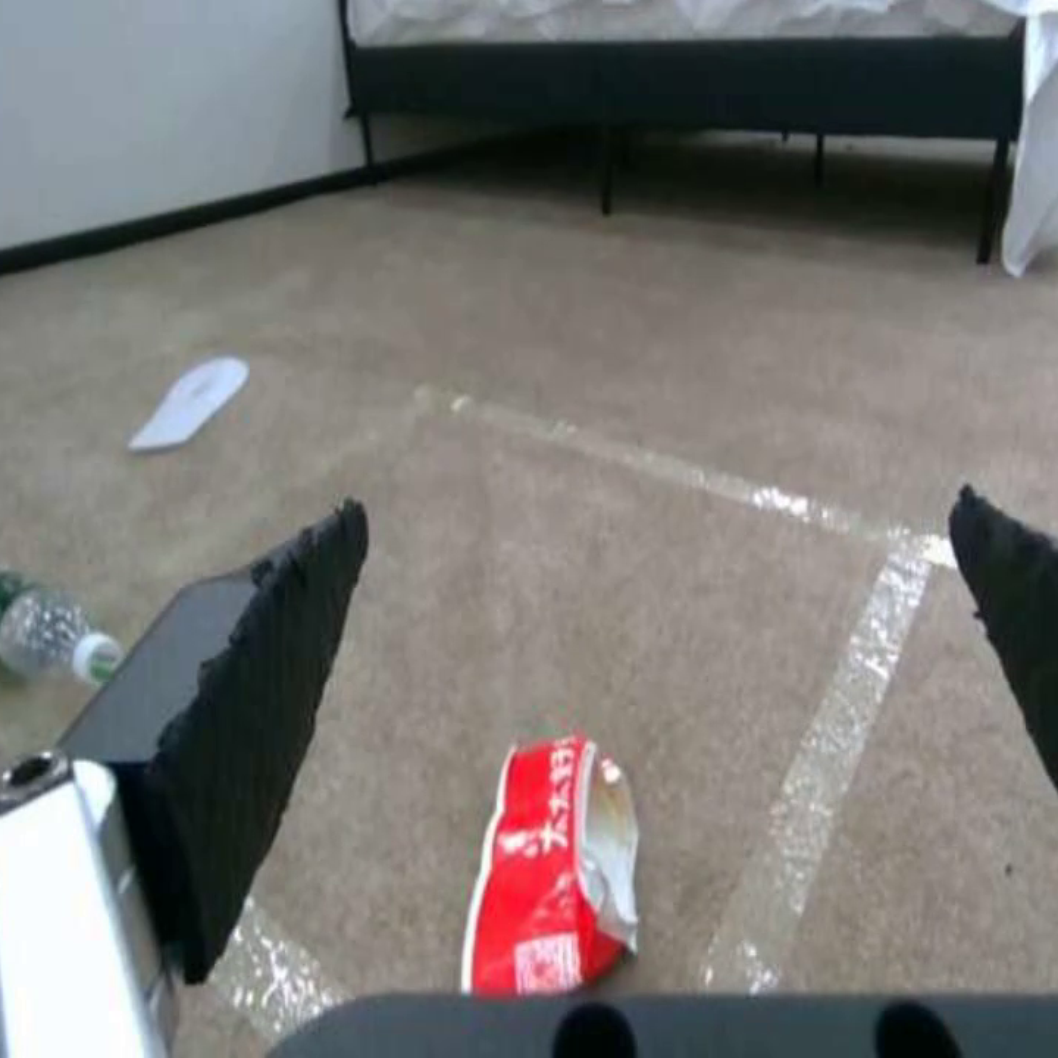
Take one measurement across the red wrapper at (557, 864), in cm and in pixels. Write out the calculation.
Actual size ≈ 10.0 cm
Edge pixels: (481, 864), (635, 864)
Size in the image = 635 − 481 = 154 px
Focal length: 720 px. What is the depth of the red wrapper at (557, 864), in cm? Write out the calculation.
Distance = focal length × actual size / size in the image = 720 × 10.0 / 154 = 46.8 cm
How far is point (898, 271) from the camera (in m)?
1.500
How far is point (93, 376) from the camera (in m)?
1.213
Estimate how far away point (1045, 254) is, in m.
1.556
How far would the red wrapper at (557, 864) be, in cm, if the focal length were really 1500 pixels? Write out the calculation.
Distance = focal length × actual size / size in the image = 1500 × 10.0 / 154 = 97.4 cm
